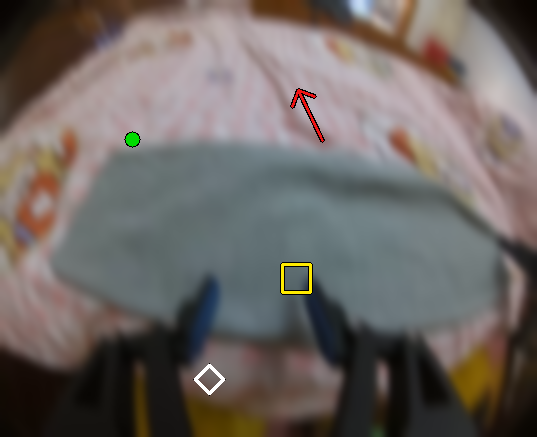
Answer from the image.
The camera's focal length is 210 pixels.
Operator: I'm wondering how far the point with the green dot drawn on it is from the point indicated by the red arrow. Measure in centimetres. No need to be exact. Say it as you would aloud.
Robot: Twenty-nine centimetres.
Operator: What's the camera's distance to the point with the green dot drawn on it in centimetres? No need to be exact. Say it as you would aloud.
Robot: Nineteen centimetres.
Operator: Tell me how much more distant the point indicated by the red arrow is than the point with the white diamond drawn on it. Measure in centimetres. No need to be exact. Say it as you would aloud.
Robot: Twenty centimetres.
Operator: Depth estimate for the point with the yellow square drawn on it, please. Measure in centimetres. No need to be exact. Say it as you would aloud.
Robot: Fourteen centimetres.
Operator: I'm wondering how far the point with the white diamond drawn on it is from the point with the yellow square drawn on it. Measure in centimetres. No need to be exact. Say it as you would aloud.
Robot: Ten centimetres.
